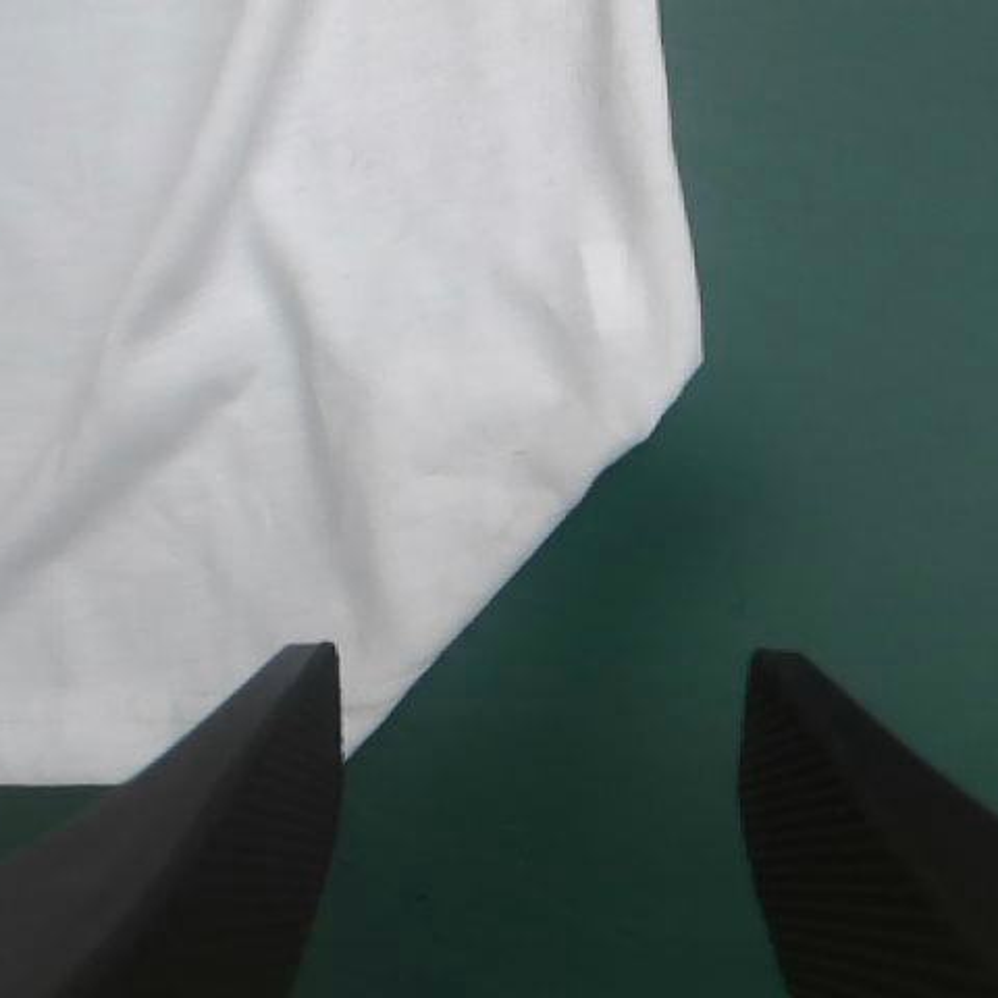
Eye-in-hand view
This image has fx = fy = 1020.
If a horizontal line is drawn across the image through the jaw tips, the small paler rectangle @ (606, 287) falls above it.
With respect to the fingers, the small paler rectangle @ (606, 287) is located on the right.
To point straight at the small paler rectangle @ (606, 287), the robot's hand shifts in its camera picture up.
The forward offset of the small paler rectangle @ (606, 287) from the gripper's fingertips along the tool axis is 12.6 cm.
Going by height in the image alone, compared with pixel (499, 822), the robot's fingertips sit higher.
